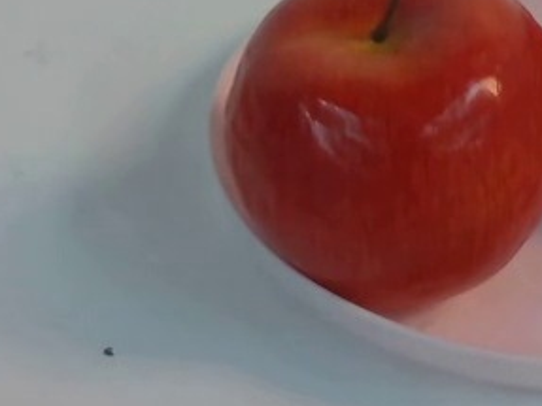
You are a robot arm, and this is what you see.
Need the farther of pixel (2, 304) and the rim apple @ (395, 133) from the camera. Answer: pixel (2, 304)
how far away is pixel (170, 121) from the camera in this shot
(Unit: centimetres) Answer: 35.7
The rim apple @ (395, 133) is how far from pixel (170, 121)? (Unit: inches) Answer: 5.2
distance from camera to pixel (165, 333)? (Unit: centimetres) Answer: 29.1
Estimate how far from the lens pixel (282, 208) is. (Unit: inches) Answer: 9.9
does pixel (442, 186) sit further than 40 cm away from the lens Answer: no
